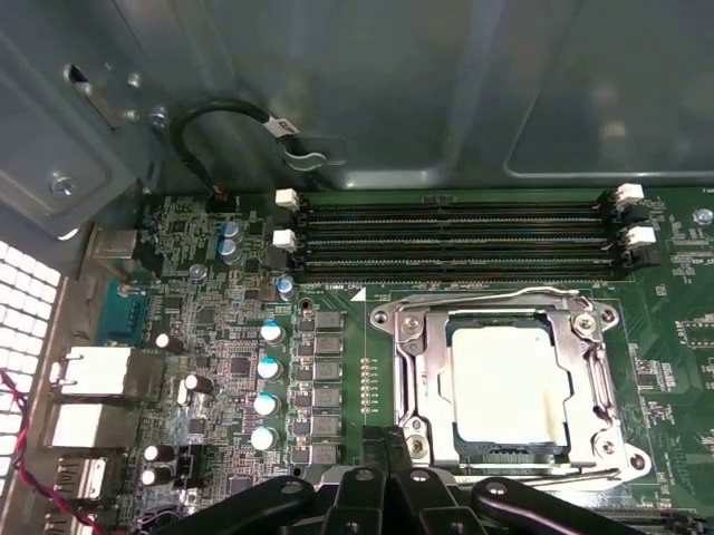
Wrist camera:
Query: What is the distance between the camera and the locking lever @ column 501, row 295?
Result: Its depth is about 18.3cm.
Query: Please tell me the depth of the cpu @ column 501, row 383 as seen from the camera.
Result: Somewhere near 16.7cm.
Query: Please tell me the depth of the surface at column 121, row 239 as seen from the camera.
Result: 17.8cm.
Query: Depth to the surface at column 391, row 73, please.
Result: Somewhere near 14.9cm.
Query: the surface at column 42, row 32 vs the surface at column 515, row 64, which is further away
Result: The surface at column 515, row 64 is further.
Query: How far is the surface at column 48, row 101 from where the picture was taken?
Result: Around 12.1cm.
Query: Determine the distance from the surface at column 42, row 32 to the cpu @ column 501, row 383.
Result: ~18.1cm
Query: what depth is the surface at column 647, row 77 at
Result: The depth is 14.8cm.
